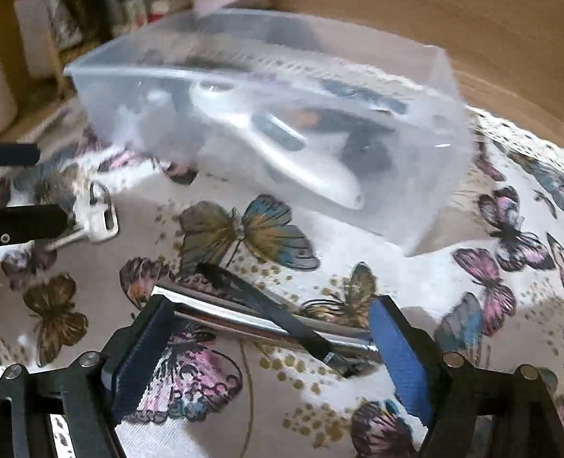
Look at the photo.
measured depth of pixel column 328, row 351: 0.109 metres
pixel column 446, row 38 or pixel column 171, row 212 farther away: pixel column 446, row 38
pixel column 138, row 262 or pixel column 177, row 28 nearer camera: pixel column 138, row 262
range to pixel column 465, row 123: 0.106 metres
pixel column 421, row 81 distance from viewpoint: 0.222 metres
